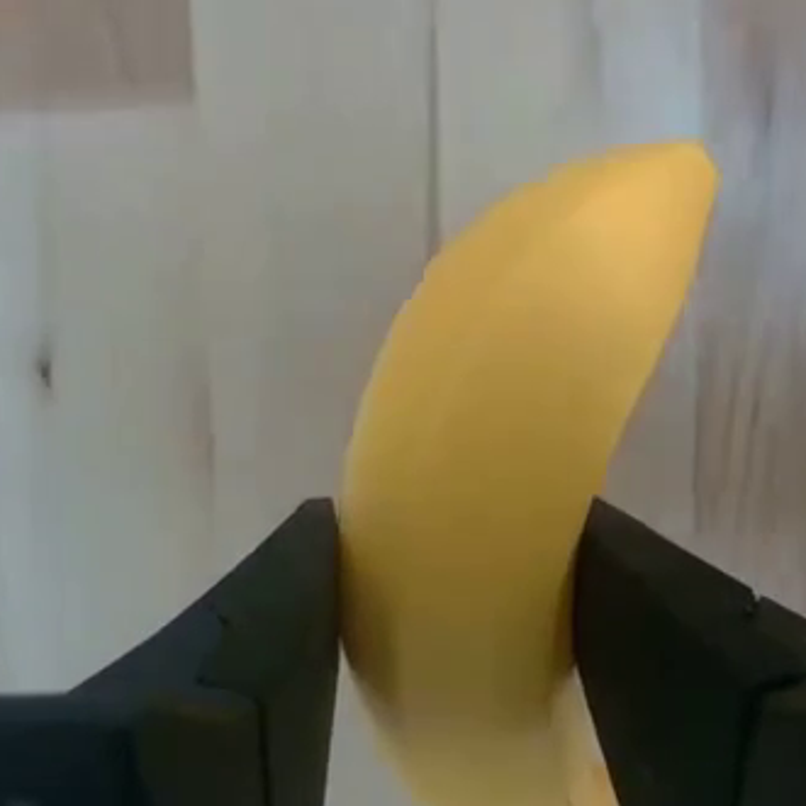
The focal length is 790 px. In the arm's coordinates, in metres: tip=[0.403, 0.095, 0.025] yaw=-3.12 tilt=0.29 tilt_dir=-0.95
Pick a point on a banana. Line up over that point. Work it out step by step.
Banana: pixel (461, 510)
Spot straight below the gripper: (452, 526)
Gap right in the picture ≈ 0.002 m
Gap up in the picture ≈ 0.008 m
Picture right, in the arm's axes = (cos(yaw), sin(yaw)) = (cos(-3.12), sin(-3.12)) = (-1.000, -0.022)
Picture up, in the arm's axes = (-sin(yaw), cos(yaw)) = (0.022, -1.000)
Move = gap right × picture right + gap up × picture up = 0.002 × (-1.000, -0.022) + 0.008 × (0.022, -1.000) = (-0.002, -0.008) m
Goal = tip + move = (0.403, 0.095) + (-0.002, -0.008) = (0.401, 0.087) m
Length of the move = √((-0.002)² + (-0.008)²) = 0.008 m
Lined up before moving (within 0.02 m)? 0.008 < 0.02, so yes
